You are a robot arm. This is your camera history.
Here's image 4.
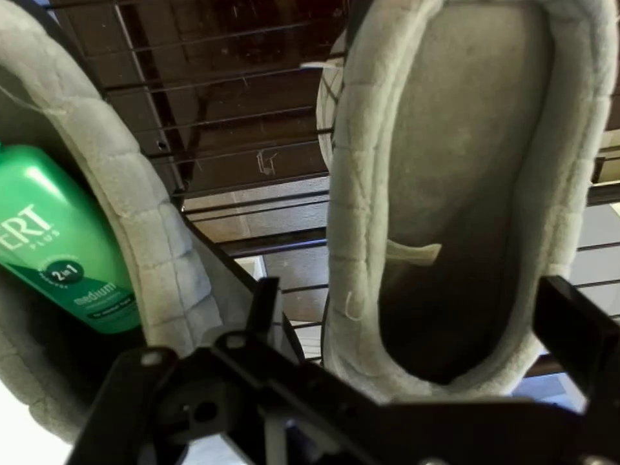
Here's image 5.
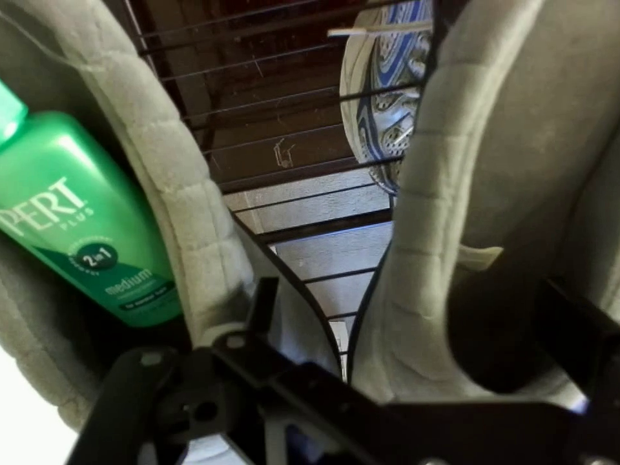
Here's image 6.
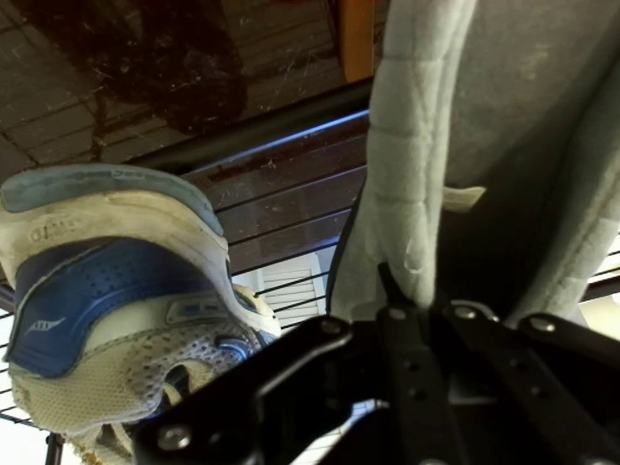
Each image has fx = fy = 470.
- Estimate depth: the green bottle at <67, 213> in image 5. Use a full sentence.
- By my estimate, the green bottle at <67, 213> in image 5 is 137 mm from the camera.
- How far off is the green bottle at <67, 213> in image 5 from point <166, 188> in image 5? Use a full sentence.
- A string stretched from point <166, 188> in image 5 to the green bottle at <67, 213> in image 5 would measure 28 mm.
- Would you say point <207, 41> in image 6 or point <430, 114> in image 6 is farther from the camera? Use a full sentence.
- Of point <207, 41> in image 6 and point <430, 114> in image 6, the one with the larger depth is point <207, 41> in image 6.
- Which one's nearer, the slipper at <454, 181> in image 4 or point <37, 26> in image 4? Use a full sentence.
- Comparing the slipper at <454, 181> in image 4 and point <37, 26> in image 4, the smaller distance from the camera belongs to point <37, 26> in image 4.
